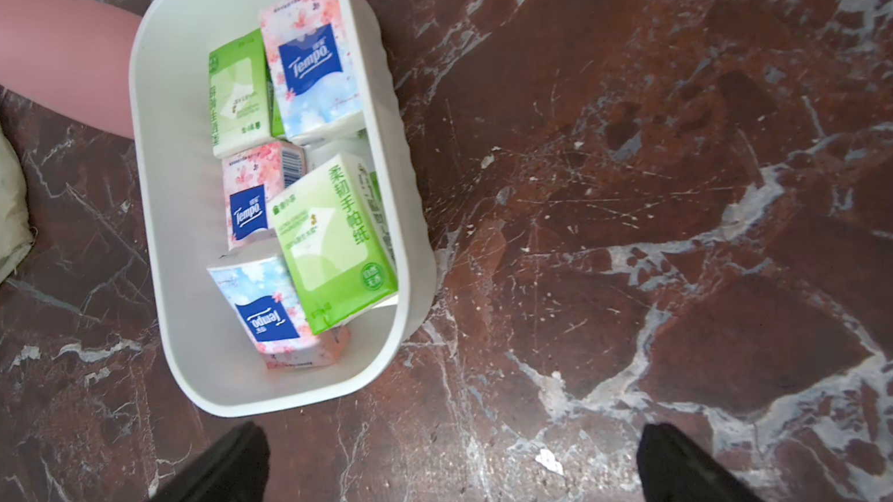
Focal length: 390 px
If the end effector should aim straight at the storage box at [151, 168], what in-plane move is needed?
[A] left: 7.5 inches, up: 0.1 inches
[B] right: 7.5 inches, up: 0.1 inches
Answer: [A] left: 7.5 inches, up: 0.1 inches
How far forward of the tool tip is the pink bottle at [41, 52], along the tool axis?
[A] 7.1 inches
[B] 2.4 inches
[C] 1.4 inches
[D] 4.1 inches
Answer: [A] 7.1 inches
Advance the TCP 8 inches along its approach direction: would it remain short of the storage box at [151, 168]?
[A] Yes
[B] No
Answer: [B] No
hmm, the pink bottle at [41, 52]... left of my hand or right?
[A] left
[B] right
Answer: [A] left
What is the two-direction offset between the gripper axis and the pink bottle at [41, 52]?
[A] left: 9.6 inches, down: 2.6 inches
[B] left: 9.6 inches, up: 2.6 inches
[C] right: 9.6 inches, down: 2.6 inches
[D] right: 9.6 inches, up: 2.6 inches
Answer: [B] left: 9.6 inches, up: 2.6 inches
